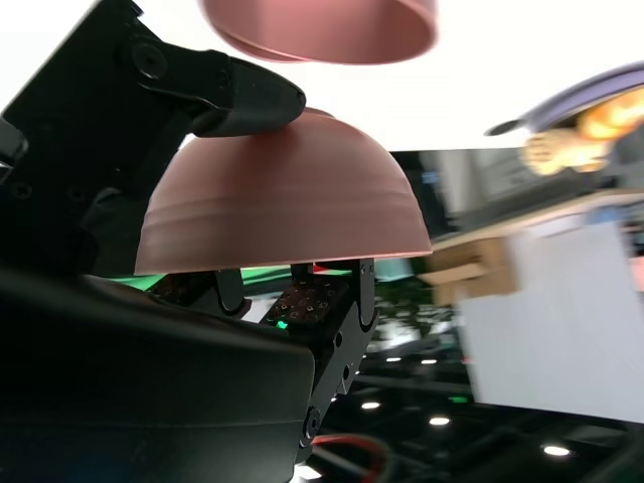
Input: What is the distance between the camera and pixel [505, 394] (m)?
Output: Estimated at 2.214 m.
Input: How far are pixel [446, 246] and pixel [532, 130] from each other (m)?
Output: Approximately 1.711 m.
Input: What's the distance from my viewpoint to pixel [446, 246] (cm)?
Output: It's 227.2 cm away.
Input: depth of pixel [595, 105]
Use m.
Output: It's 0.536 m away.
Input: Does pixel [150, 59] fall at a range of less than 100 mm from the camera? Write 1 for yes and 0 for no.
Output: 1
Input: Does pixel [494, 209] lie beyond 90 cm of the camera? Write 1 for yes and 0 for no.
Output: 1
